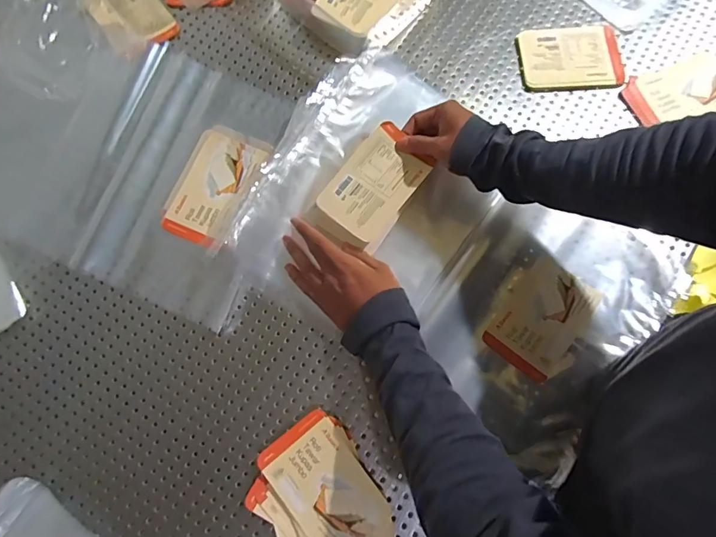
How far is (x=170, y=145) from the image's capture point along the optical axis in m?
0.541

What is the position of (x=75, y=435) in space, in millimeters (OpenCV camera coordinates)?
(-309, 183, 471)

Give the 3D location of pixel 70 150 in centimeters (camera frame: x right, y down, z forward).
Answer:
(-36.2, -14.9, 54.1)

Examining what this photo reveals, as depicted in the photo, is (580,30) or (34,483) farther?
(580,30)

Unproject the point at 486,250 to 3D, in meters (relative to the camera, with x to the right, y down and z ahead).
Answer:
(0.153, -0.021, 0.502)

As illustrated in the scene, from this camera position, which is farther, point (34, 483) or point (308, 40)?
point (308, 40)

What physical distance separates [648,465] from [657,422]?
0.116 feet

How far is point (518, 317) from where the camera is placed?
49.1cm

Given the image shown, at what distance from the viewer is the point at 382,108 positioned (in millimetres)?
534

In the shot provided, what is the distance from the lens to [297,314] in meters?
0.503

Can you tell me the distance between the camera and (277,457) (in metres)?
0.456

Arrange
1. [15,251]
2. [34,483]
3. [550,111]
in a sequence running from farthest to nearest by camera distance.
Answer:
[550,111], [15,251], [34,483]

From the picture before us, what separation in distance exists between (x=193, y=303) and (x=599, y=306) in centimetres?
47.4

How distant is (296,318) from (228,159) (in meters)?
0.217

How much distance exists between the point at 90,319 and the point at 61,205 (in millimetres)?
144

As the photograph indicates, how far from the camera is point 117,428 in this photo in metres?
0.475

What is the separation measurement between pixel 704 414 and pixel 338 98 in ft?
1.530

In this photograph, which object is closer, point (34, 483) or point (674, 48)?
point (34, 483)

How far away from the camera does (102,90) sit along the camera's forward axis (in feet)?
1.845

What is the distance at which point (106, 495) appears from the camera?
0.459 metres

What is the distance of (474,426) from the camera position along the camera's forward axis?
1.211 ft

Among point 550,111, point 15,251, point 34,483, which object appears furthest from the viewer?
point 550,111

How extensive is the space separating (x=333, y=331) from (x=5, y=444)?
0.374 meters
